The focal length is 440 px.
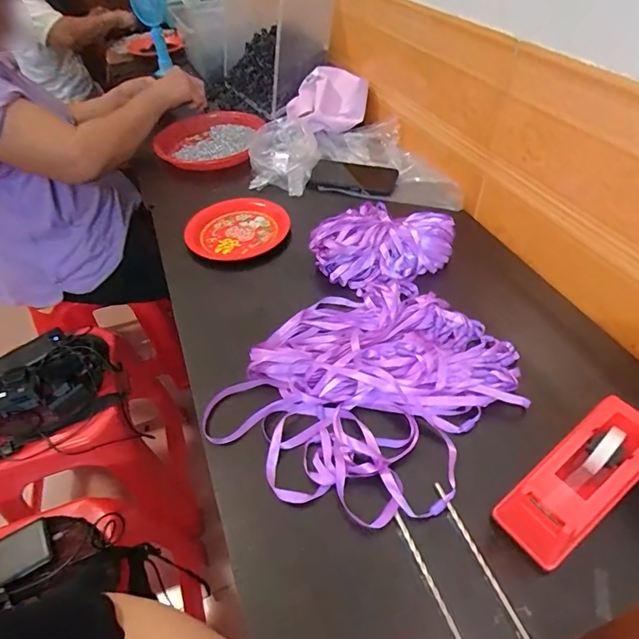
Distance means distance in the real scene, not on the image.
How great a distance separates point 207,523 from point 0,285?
2.600 ft

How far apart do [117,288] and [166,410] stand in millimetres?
499

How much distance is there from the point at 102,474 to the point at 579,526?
4.427 feet

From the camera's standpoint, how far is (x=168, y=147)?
105.2cm

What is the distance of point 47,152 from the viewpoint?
85.8 cm

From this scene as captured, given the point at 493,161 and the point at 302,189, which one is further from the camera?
the point at 302,189

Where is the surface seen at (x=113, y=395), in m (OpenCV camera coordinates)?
(-0.421, 0.156, 0.911)

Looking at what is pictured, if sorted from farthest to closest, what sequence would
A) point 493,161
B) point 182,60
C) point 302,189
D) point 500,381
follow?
point 182,60 → point 302,189 → point 493,161 → point 500,381

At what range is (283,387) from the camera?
0.52 meters

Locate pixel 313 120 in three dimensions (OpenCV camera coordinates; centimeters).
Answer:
(-1.3, -42.7, 95.2)

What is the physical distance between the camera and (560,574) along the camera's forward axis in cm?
37.8

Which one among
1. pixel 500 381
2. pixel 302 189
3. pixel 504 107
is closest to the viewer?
pixel 500 381

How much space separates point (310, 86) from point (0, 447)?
3.194 ft

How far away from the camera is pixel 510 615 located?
35.5cm

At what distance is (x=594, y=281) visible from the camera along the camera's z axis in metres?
0.59

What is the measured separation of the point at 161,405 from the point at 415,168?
106.8 cm

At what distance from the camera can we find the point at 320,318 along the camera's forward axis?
589 mm

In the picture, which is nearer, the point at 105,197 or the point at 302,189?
the point at 302,189

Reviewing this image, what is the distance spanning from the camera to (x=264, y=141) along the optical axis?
36.11 inches

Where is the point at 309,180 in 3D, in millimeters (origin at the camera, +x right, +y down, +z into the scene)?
(-19, -262, 836)

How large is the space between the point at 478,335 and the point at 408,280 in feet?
0.43

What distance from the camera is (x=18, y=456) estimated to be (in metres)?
0.81

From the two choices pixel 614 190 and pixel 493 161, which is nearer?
pixel 614 190
